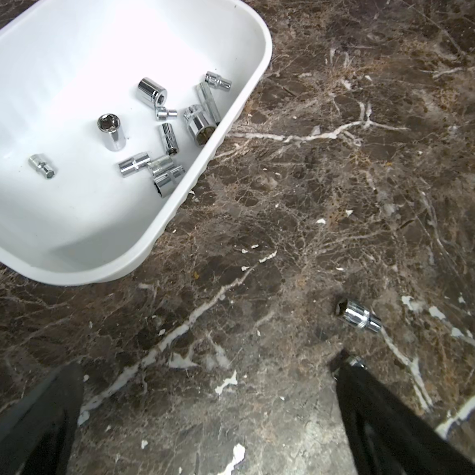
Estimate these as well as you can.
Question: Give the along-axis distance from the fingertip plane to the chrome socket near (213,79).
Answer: The fingertips would draw even with the chrome socket near (213,79) after a forward move of 23.4 centimeters.

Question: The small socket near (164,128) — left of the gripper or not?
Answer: yes

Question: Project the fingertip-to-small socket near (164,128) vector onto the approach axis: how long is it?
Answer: Ignoring sideways offset, the small socket near (164,128) is ahead of the fingertips along the gripper's pointing direction by 19.0 centimeters.

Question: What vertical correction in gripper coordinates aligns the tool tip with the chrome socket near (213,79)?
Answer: For the arm to point straight at the chrome socket near (213,79), its up/down shift in the gripper's frame is 8.2 centimeters up.

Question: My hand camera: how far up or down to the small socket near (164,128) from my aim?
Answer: For the arm to point straight at the small socket near (164,128), its up/down shift in the gripper's own frame is 4.6 centimeters up.

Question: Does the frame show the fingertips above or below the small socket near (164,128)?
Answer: In the frame, the fingertips are below the small socket near (164,128).

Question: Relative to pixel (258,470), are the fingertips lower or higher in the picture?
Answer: In the picture, the fingertips appear higher than pixel (258,470).

